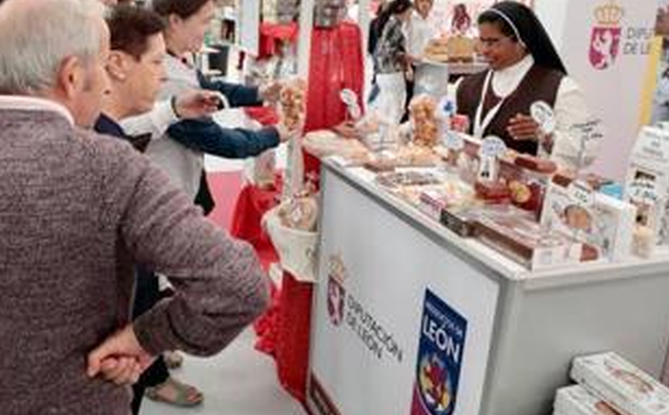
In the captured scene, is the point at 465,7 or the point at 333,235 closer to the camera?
the point at 333,235

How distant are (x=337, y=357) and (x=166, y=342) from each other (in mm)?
1582

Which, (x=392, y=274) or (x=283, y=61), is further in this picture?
(x=283, y=61)

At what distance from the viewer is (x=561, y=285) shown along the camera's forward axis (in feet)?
5.48

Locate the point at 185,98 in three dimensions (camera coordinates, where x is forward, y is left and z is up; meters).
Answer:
(2.06, 0.48, 0.34)

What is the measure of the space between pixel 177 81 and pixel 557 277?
52.6 inches

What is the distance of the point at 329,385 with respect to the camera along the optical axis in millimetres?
2654

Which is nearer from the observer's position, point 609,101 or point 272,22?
point 609,101

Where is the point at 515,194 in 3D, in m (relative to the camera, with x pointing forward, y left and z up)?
(1.91, -0.47, 0.04)

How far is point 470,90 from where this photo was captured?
322 centimetres

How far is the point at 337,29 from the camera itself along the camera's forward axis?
2614 millimetres

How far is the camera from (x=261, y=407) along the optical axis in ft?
9.49

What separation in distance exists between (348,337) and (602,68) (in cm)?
335

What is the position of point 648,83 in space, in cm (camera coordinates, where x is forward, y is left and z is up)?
(422, -177, 72)

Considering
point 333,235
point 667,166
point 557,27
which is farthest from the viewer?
point 557,27

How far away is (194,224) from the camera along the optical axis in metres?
0.99

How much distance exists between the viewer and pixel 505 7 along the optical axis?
9.66 feet

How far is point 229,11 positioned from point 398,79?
6419 mm

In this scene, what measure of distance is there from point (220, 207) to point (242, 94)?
2.44 metres

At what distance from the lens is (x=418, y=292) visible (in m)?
1.97

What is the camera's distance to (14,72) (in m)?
0.95

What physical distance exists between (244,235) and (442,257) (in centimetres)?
188

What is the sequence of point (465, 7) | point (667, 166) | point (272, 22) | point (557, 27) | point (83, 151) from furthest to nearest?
point (465, 7)
point (272, 22)
point (557, 27)
point (667, 166)
point (83, 151)
